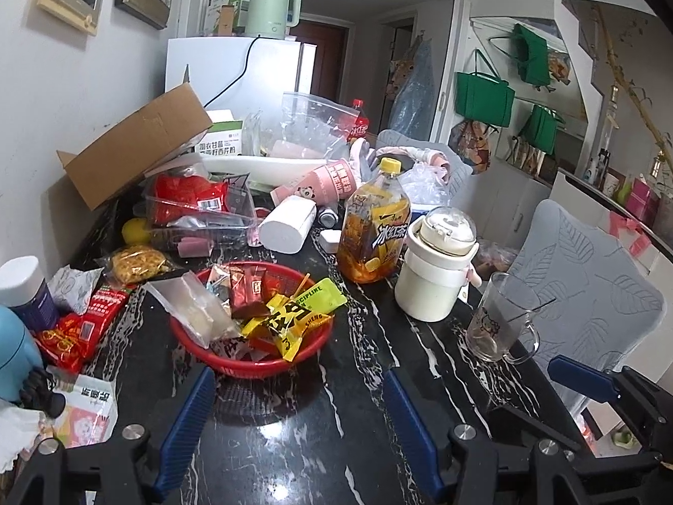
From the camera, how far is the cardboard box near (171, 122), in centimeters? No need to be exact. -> 39 cm
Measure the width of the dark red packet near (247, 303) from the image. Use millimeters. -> 36 mm
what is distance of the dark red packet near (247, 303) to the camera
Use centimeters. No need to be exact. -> 32 cm
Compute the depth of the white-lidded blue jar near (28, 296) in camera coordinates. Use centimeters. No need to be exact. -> 26 cm
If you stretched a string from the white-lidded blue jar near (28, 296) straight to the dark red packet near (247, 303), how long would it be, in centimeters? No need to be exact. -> 27 cm
